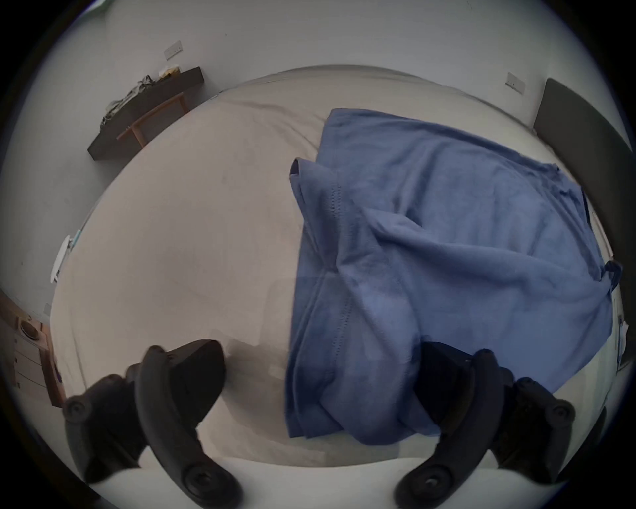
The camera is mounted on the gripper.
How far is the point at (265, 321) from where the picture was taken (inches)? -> 4 in
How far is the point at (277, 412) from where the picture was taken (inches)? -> 3 in
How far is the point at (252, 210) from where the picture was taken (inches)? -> 6 in
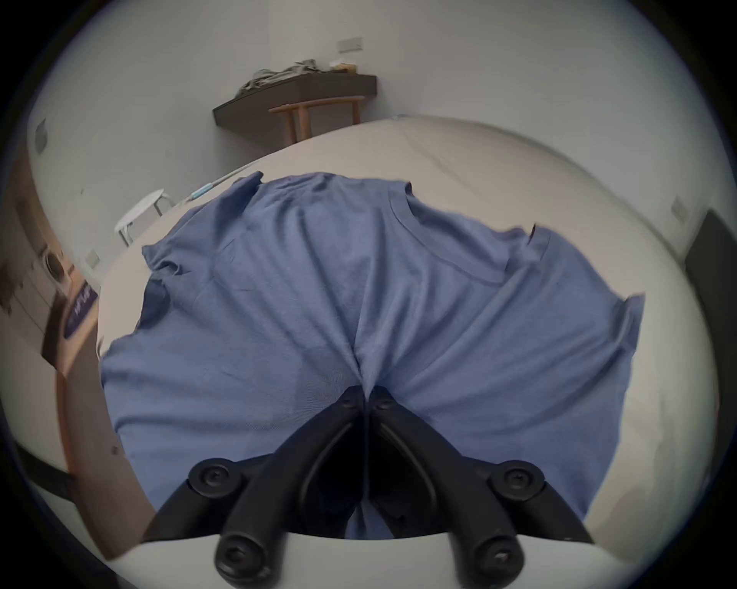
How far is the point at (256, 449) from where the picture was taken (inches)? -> 4 in
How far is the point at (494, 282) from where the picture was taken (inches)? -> 6 in
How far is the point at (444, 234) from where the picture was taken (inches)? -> 8 in
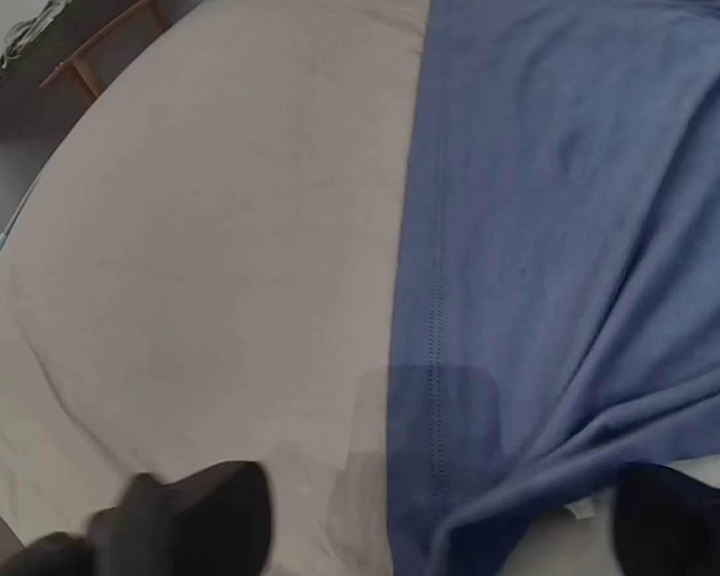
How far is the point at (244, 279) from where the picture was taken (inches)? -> 7 in
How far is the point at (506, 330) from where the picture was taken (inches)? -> 5 in
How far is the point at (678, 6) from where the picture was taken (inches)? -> 9 in
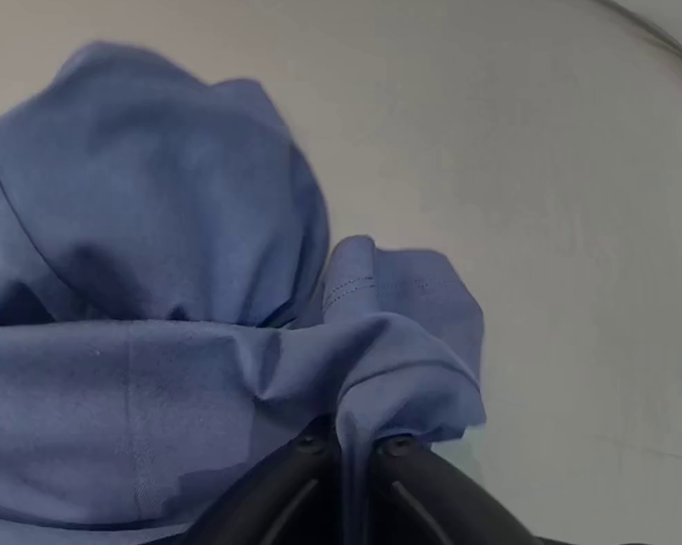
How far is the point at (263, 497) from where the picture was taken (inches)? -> 3 in
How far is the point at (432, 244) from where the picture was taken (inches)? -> 7 in
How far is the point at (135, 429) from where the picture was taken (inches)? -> 4 in
